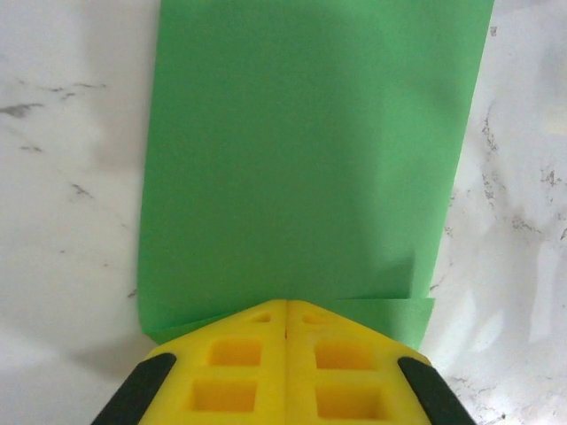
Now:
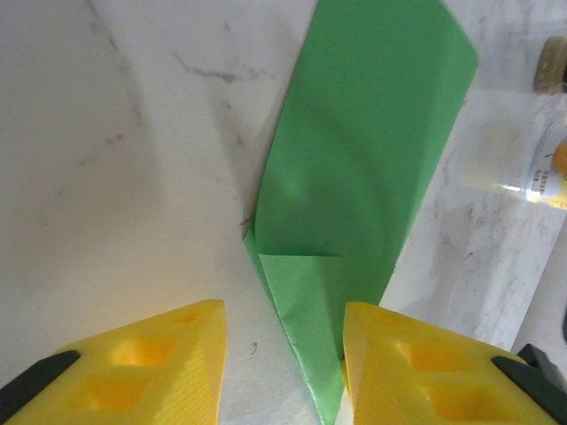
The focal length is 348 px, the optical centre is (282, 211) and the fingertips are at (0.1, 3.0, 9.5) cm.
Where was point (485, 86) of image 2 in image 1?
[526, 4]
